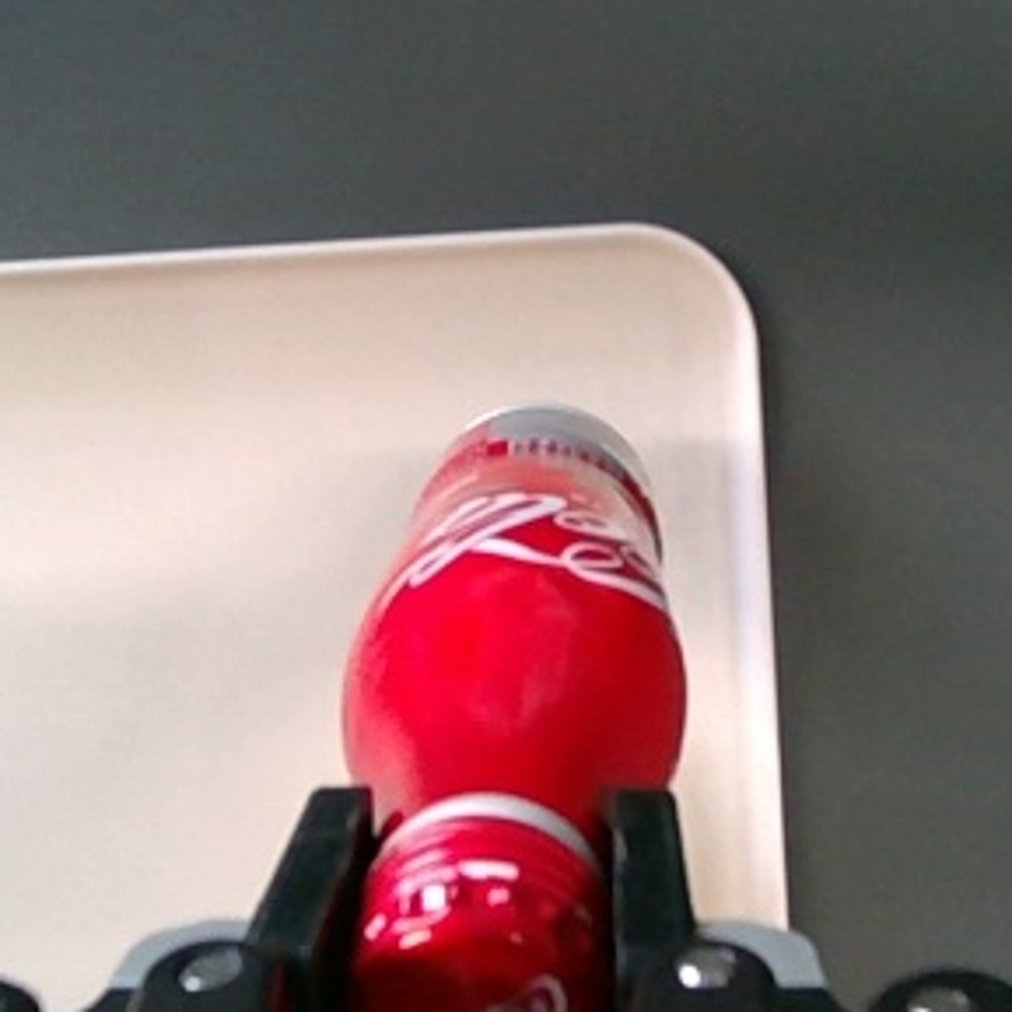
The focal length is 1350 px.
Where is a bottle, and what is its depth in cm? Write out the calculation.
Location: (516, 663)
Edges: (358, 779), (662, 782)
Size in pixels = √((662 - 358)² + (782 - 779)²) = 304 px
True size ≈ 3.7 cm
Depth = focal length · true size / size in pixels = 1350 · 3.7 / 304 = 16.4 cm
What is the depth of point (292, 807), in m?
0.380
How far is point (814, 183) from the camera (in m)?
0.376
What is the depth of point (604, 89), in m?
0.377
